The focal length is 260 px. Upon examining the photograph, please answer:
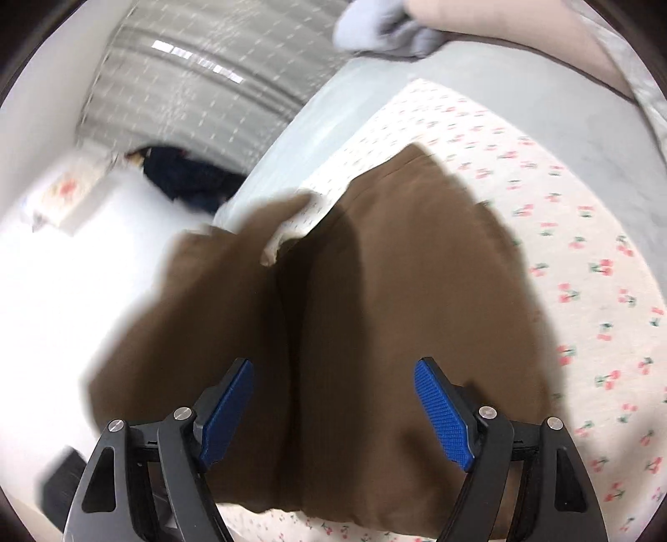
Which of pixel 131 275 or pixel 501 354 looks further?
pixel 131 275

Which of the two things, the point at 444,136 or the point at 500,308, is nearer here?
the point at 500,308

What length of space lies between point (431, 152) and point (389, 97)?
1.000 feet

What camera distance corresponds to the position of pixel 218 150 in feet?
6.763

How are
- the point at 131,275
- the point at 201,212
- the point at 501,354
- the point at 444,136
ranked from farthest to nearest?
the point at 201,212 → the point at 131,275 → the point at 444,136 → the point at 501,354

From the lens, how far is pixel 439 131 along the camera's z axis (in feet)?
0.968

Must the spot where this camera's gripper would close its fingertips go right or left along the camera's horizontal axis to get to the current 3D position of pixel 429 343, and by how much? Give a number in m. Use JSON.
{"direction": "right", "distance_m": 0.068}

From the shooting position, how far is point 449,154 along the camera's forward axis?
0.269 m

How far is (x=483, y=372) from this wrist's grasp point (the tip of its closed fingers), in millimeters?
96

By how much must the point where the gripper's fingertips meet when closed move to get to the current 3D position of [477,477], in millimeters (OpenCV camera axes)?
(35, 10, -84)

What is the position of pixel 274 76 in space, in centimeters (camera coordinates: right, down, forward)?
(-51.5, -184.1, 158.7)

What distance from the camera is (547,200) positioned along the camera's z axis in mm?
159

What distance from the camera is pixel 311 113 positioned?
0.950 meters

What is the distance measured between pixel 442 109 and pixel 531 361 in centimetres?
38.0

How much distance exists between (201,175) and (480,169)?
8.092 ft

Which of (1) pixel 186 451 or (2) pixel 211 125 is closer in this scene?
(1) pixel 186 451

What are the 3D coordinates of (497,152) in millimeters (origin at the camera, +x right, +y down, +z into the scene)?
(179, -154, 212)

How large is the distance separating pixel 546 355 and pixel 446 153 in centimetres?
26.2

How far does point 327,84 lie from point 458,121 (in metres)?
1.155

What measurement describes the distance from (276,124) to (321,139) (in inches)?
68.60

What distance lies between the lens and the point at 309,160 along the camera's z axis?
0.667 meters

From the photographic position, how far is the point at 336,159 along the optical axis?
1.722ft

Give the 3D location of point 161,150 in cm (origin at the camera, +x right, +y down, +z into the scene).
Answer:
(-171.9, -140.6, 184.3)

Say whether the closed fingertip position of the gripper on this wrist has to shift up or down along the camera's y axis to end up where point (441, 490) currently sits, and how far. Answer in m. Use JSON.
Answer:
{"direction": "down", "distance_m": 0.093}

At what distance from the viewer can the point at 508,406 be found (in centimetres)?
11.8

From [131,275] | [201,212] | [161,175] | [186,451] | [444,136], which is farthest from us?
[201,212]

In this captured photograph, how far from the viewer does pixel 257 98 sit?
1.725 meters
